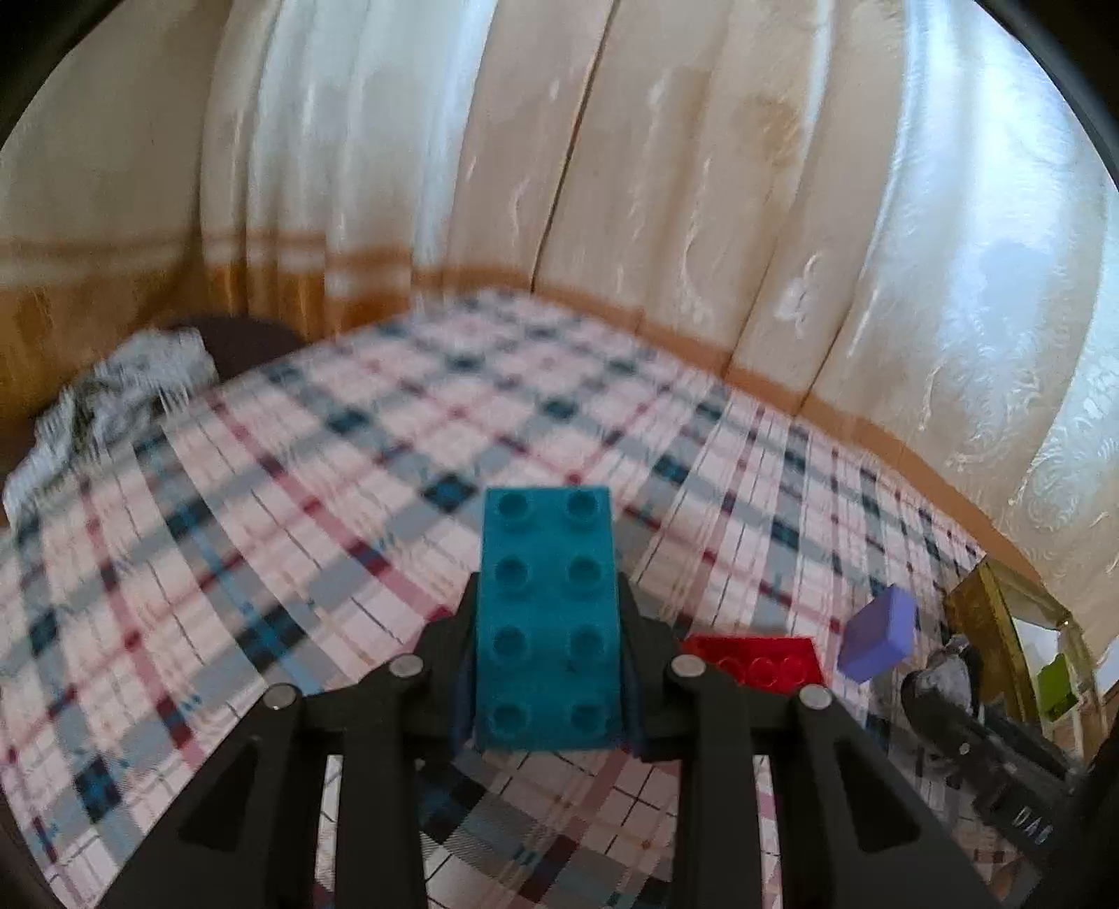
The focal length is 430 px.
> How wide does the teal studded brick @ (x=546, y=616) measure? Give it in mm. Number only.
33
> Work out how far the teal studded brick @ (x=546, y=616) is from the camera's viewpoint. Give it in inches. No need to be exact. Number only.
4
